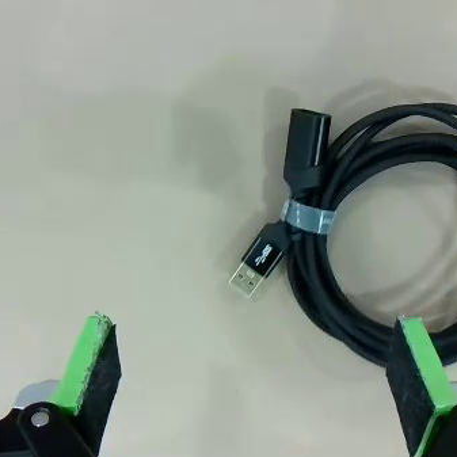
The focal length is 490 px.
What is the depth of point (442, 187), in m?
0.22
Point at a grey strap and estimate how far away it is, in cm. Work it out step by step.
Pixel: (312, 220)
Opposite edges: (283, 211), (331, 224)
Apparent size = √((331 − 283)² + (224 − 211)²) = 50 px
True size ≈ 2.2 cm
Depth = focal length × true size ÷ apparent size = 490 × 2.2 ÷ 50 = 21.6 cm
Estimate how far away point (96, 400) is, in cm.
11.0
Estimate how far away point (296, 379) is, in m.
0.25
